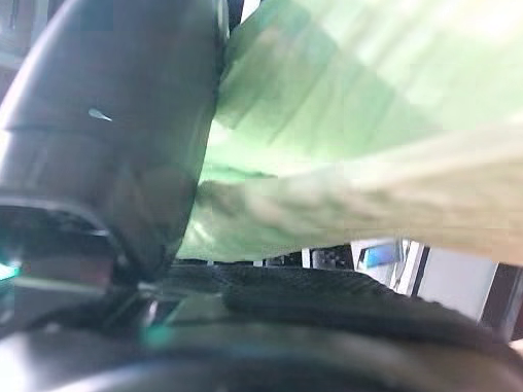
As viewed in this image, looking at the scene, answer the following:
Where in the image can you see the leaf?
[413, 88]

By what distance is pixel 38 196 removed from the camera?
0.153 feet

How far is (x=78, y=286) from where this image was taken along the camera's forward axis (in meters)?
0.051

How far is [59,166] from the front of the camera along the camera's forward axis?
0.158 ft

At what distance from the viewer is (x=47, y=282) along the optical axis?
50mm
